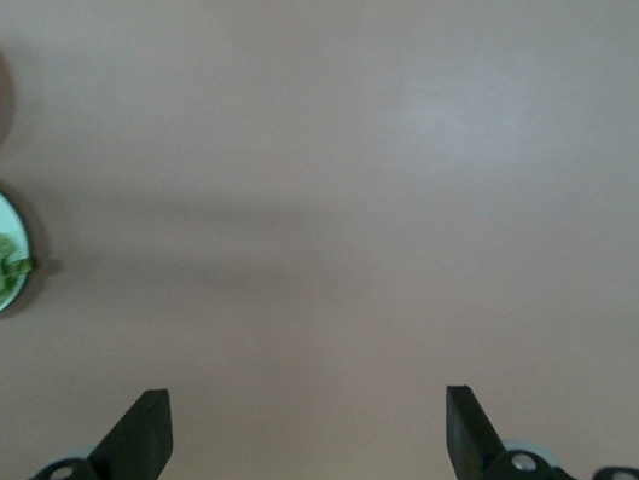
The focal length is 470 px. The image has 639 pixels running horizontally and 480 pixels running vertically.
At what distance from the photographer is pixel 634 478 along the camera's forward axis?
0.093 metres

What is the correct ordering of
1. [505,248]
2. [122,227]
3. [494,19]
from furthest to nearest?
[122,227] > [505,248] > [494,19]

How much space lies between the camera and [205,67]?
0.566 m

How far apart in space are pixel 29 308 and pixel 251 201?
0.343 m

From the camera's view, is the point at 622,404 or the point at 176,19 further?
the point at 622,404

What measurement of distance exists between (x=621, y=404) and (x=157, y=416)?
66.1cm

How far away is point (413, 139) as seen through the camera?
56.0 centimetres

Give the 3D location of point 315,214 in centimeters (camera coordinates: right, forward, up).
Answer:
(-0.4, 58.9, 3.2)

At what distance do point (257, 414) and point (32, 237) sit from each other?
381 millimetres

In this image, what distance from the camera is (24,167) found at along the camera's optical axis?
610mm

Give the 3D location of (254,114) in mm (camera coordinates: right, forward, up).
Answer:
(-80, 572, 154)

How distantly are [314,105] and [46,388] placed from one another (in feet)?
1.763

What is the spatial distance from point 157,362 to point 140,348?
0.095ft

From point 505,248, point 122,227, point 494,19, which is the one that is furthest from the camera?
point 122,227

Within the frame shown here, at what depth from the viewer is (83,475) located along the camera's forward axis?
107mm

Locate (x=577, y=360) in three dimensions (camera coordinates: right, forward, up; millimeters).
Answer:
(337, 595, -157)

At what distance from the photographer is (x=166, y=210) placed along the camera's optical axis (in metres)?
0.606

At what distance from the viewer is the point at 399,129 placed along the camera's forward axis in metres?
0.559

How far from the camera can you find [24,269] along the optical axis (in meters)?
0.602

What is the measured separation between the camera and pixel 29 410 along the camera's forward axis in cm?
68.1

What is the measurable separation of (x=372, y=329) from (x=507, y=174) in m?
0.259

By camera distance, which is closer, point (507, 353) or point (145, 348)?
point (507, 353)

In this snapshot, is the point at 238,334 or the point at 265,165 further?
the point at 238,334
